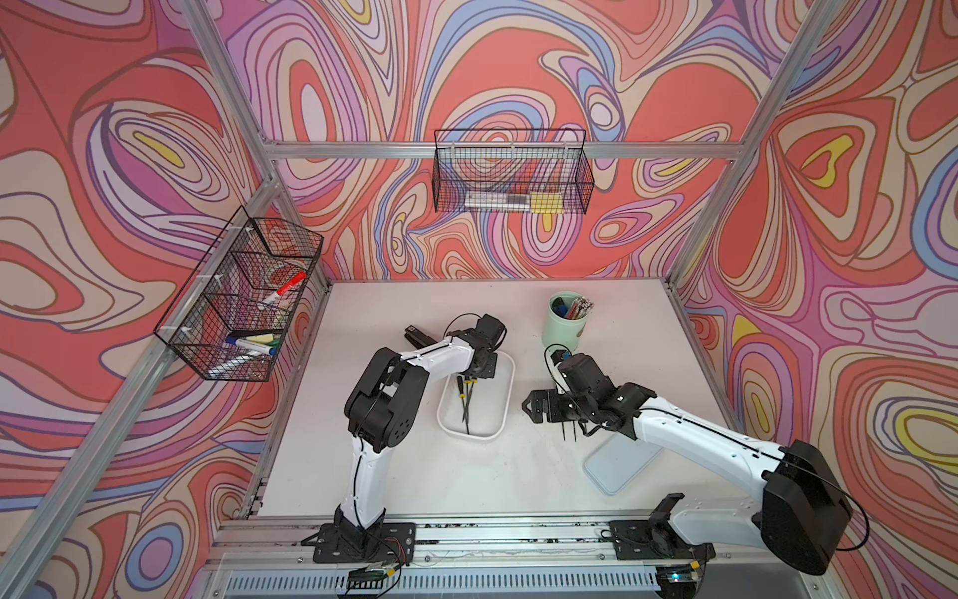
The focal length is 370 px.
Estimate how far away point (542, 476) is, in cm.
84.2
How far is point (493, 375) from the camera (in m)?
0.91
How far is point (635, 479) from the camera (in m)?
0.82
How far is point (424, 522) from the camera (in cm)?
78.1
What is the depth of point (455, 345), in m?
0.70
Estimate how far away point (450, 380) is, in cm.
92.8
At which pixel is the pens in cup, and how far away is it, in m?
(581, 305), 0.918 m
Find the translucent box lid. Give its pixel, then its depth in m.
(612, 466), 0.828 m
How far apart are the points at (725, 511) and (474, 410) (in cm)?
54.9
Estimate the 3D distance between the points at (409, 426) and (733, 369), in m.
0.89
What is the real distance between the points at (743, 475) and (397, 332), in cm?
87.6
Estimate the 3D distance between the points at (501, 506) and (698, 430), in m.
0.47
